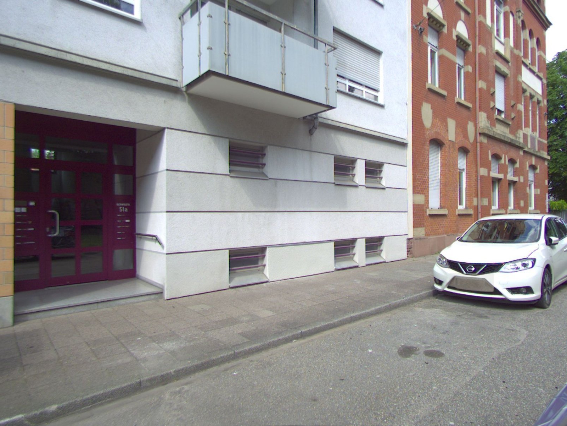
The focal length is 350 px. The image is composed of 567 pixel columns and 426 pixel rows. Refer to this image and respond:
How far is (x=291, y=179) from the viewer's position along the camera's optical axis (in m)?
7.78

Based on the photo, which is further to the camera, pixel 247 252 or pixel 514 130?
pixel 514 130

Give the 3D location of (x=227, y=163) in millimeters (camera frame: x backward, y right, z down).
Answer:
(-6744, -1064, -911)

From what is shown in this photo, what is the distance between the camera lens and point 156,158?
636 cm

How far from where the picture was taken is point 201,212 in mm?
6440

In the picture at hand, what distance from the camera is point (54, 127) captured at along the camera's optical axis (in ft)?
20.7

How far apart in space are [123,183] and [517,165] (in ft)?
58.5

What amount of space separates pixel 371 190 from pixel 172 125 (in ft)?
18.7

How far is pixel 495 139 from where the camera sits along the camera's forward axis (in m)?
15.0

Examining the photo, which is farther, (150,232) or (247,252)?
(247,252)

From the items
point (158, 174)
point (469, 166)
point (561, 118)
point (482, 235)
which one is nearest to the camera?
point (158, 174)

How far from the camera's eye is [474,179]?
1399 cm

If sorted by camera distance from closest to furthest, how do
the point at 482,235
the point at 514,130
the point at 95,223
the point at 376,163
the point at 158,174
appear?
1. the point at 158,174
2. the point at 95,223
3. the point at 482,235
4. the point at 376,163
5. the point at 514,130

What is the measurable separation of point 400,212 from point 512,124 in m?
10.4

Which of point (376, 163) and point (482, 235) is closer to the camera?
point (482, 235)

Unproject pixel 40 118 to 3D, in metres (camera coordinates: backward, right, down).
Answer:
(-6.20, -4.19, -1.57)

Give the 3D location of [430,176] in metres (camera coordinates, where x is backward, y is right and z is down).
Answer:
(-12.09, 5.13, -1.22)

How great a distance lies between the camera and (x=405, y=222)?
35.2 ft

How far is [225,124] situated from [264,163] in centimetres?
116

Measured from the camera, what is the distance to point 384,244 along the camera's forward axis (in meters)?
10.1

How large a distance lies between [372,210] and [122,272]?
636cm

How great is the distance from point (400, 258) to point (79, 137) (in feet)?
28.5

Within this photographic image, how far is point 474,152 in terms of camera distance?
550 inches
